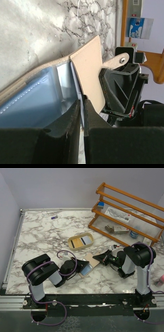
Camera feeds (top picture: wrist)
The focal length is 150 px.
<question>Let me know the depth of point <62, 60>. (Unit: centimeters)</question>
<answer>About 12.8 cm from the camera.</answer>
<question>What depth would a depth sensor at the camera report for the whitish credit card at <75, 80>? (Unit: centimeters)</question>
<answer>It's 14.4 cm away.</answer>
<question>Is the pale blue inner pocket at <29, 106> nearer the camera than point <118, 115>, or is it the reverse?</question>
<answer>The nearer one is the pale blue inner pocket at <29, 106>.</answer>
<question>For this image, determine the depth of point <4, 78>. (Unit: centimeters)</question>
<answer>Looks like 9.4 cm.</answer>
<question>For the log: distance between the whitish credit card at <75, 80> and the pale blue inner pocket at <29, 106>? (Unit: centimeters)</question>
<answer>I get 5.2 cm.</answer>
